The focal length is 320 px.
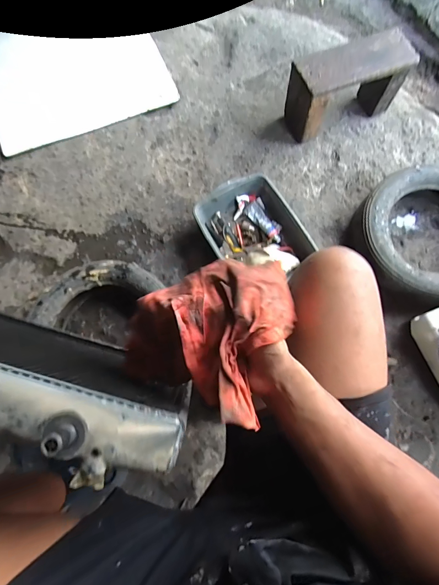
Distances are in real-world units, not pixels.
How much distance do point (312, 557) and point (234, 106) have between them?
1.154m

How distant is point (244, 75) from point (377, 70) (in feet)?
1.434

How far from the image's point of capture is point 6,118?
1048 millimetres

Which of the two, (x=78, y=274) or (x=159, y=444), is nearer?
(x=159, y=444)

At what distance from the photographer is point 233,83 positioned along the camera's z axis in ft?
3.566

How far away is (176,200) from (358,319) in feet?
2.326

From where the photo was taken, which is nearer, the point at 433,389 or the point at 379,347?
the point at 379,347

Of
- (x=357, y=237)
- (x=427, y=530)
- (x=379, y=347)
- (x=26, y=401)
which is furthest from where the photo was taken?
(x=357, y=237)

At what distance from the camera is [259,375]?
0.360 meters

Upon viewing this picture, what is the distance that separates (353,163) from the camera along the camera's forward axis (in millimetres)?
992

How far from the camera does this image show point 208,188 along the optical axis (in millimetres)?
976

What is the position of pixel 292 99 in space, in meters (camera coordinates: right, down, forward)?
(0.217, -0.574, 0.951)

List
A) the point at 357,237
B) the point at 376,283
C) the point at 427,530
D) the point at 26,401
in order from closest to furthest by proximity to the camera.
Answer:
1. the point at 26,401
2. the point at 427,530
3. the point at 376,283
4. the point at 357,237

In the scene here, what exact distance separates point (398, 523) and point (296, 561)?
109 millimetres

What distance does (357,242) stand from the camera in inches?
34.46

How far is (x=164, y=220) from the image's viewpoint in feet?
3.133

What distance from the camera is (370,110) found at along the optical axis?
1010mm

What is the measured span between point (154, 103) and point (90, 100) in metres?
0.226

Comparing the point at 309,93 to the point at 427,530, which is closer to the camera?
the point at 427,530

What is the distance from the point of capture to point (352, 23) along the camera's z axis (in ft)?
4.102

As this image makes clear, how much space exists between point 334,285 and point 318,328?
60 millimetres

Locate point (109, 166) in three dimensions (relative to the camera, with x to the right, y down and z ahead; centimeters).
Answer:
(-34.4, -39.6, 100.2)

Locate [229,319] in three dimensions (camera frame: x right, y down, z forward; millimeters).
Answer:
(11, 31, 369)
